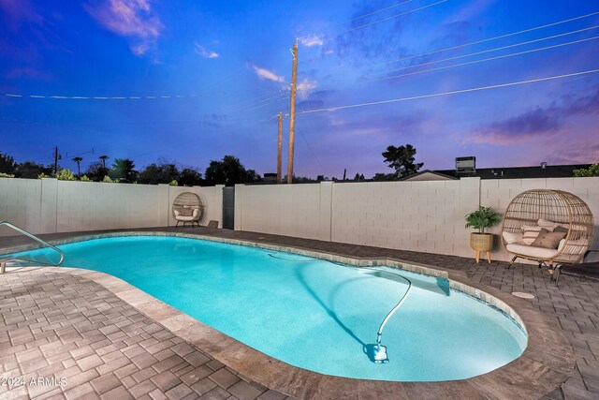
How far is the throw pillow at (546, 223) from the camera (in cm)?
479.1
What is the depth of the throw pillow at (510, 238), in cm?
484.8
